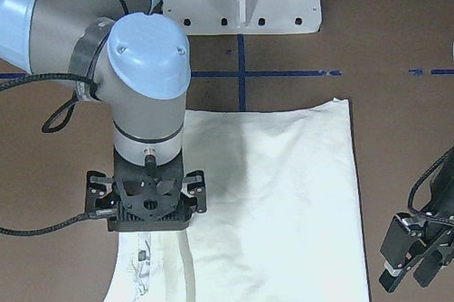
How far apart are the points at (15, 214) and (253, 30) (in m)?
0.472
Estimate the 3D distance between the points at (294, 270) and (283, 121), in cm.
23.9
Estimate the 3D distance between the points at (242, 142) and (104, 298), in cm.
30.1
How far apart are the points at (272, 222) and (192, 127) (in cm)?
19.5
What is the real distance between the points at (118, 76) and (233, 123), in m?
0.358
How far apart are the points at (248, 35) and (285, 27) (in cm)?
6.3
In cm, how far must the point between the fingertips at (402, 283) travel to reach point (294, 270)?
18.4
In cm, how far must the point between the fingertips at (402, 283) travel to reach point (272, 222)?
23.9
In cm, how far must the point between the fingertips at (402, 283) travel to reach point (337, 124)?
31.7
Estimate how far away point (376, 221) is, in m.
0.903
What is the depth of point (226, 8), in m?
1.031
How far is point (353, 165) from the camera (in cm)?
92.1
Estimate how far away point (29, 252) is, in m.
0.852
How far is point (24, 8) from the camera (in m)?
0.594
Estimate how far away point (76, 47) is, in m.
0.630
